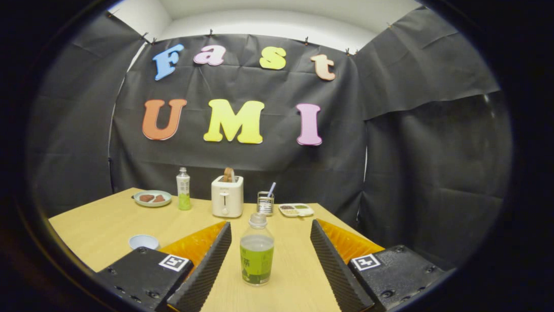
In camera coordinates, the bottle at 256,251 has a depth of 21.6 cm.
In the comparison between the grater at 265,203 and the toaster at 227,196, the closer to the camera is the toaster.
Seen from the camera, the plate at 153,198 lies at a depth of 60.5 cm.
